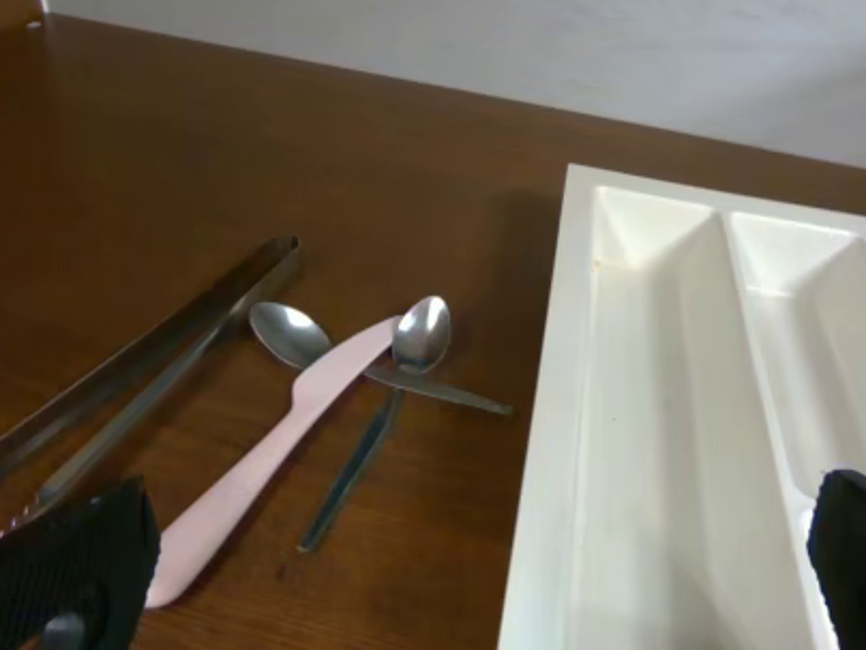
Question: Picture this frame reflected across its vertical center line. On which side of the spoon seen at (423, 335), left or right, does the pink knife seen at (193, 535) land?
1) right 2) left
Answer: 1

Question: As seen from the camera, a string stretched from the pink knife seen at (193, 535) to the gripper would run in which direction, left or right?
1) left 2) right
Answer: 2

